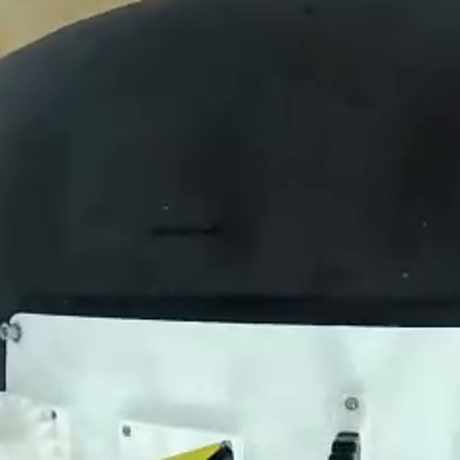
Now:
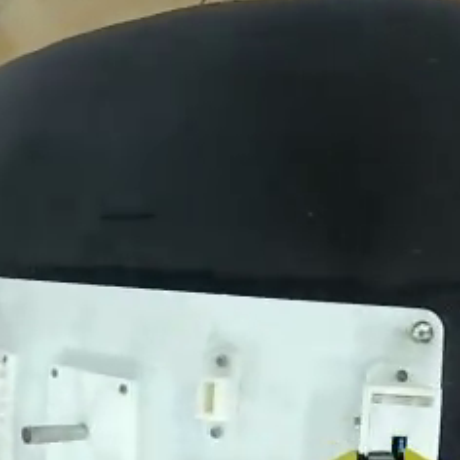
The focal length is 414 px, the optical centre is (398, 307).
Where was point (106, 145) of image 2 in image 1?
[143, 146]
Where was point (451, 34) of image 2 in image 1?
out of view
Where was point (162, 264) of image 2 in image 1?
[247, 290]
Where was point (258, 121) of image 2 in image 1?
[341, 114]
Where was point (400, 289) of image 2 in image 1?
out of view
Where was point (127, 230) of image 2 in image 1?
[191, 251]
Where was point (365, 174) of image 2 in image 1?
out of view
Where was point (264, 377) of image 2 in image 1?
[399, 416]
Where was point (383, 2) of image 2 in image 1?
out of view
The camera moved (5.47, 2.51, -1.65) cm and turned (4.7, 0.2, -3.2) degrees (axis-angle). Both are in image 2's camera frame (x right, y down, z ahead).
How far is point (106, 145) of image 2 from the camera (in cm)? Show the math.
Match in image 1: (143, 146)
Lens distortion: too large to triangulate
Depth by eye ~ 19.8 cm
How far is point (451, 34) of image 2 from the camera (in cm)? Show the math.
Match in image 1: out of view, so can't triangulate
Depth by eye ~ 22.3 cm
